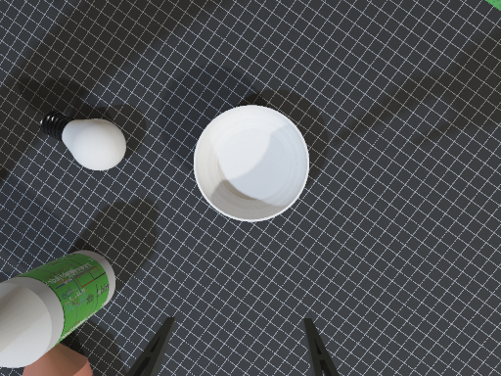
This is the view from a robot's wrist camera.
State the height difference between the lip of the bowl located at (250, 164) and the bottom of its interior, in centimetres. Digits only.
3.1
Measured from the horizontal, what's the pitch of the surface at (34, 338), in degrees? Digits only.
55
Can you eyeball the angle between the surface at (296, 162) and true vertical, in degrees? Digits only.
40
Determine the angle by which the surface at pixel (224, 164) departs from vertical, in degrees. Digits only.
90
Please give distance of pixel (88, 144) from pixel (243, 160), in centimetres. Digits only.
14.8
